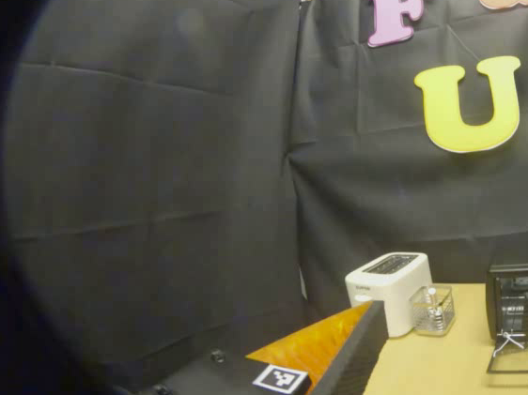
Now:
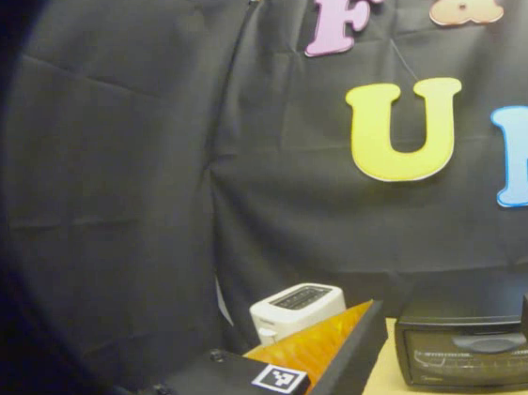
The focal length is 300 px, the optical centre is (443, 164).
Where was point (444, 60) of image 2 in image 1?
[501, 41]
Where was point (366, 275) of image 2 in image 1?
[446, 242]
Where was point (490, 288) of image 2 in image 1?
out of view
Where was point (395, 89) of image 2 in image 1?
[459, 70]
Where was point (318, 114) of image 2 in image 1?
[390, 98]
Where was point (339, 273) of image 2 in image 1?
[420, 242]
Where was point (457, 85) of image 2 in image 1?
[516, 62]
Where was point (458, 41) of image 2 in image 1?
[510, 23]
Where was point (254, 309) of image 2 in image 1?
[349, 278]
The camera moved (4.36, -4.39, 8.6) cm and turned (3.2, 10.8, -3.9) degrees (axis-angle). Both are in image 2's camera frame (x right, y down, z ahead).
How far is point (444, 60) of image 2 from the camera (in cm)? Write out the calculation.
Same point in image 1: (501, 41)
Lens distortion: too large to triangulate
Estimated depth ~ 93.5 cm
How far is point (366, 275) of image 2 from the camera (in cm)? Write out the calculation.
Same point in image 1: (446, 242)
Lens distortion: too large to triangulate
Estimated depth ~ 80.8 cm
